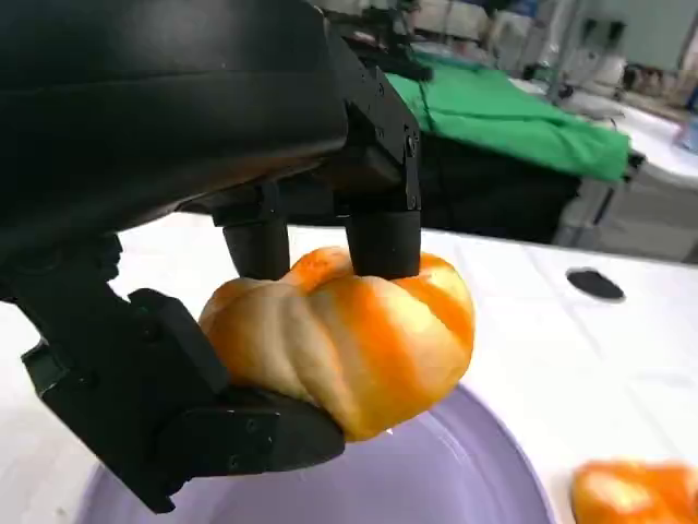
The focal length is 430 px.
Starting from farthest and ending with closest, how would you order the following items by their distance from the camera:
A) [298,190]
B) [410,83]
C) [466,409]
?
1. [410,83]
2. [298,190]
3. [466,409]

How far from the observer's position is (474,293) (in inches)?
15.87

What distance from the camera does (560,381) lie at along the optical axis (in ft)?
1.032

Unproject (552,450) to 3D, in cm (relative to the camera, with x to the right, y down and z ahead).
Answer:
(12.0, 11.3, 25.8)

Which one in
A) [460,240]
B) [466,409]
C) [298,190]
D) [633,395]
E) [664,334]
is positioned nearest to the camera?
[466,409]

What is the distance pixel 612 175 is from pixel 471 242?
0.358 m

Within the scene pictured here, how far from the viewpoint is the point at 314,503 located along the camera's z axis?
0.203 meters

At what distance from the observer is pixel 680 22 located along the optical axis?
2.750 feet

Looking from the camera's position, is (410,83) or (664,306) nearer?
(664,306)

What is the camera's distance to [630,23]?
3.183 feet

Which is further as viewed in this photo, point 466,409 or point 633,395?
point 633,395

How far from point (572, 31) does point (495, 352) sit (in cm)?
114.0

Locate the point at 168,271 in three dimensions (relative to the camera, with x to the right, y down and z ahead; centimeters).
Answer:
(-15.2, 0.6, 35.0)

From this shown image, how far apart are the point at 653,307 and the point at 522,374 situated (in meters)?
0.226

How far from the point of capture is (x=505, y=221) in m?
0.728

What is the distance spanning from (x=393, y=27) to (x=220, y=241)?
33.40 inches

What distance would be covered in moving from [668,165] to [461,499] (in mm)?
780

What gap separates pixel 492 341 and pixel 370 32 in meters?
0.925

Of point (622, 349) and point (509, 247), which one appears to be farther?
point (509, 247)

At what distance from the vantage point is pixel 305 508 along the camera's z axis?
201 millimetres

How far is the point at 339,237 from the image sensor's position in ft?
1.469

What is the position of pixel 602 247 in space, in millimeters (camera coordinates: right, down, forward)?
(446, -30, 768)

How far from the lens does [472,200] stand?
71.0cm
